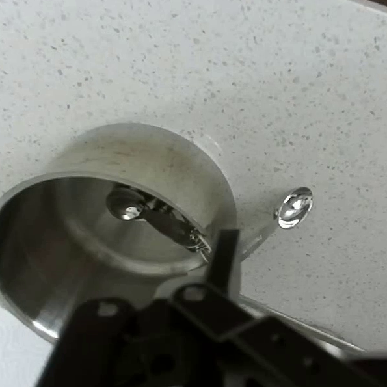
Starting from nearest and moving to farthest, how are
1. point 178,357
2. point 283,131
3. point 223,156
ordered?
point 178,357 < point 283,131 < point 223,156

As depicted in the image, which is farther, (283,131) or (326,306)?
(326,306)

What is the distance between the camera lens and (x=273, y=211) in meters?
0.41

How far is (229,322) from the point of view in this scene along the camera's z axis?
0.326 feet

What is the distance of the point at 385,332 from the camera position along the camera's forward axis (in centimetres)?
46.4

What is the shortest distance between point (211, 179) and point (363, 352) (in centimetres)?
26.0

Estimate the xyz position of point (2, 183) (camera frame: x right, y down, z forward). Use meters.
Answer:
(-0.165, -0.009, 0.457)

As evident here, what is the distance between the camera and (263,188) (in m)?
0.41

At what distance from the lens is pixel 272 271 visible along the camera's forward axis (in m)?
0.45

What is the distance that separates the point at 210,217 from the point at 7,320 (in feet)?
0.56

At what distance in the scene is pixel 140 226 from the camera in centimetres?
44.7

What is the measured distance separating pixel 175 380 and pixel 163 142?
25.2 cm

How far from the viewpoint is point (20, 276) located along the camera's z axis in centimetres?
39.1

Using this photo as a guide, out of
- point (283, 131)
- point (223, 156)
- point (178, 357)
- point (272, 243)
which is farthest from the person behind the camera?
point (272, 243)

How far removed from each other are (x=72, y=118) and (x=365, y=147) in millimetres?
237

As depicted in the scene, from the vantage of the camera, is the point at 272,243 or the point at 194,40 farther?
the point at 272,243

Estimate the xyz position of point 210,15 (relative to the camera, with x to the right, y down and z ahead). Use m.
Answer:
(0.012, -0.126, 0.340)

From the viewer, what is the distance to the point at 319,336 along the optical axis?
1.546ft

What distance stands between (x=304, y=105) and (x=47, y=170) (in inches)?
7.34

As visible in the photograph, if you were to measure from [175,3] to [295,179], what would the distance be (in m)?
0.16

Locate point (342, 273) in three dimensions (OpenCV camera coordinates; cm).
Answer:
(14.0, 7.6, 43.5)

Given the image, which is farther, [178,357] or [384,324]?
[384,324]

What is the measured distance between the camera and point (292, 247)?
1.413ft
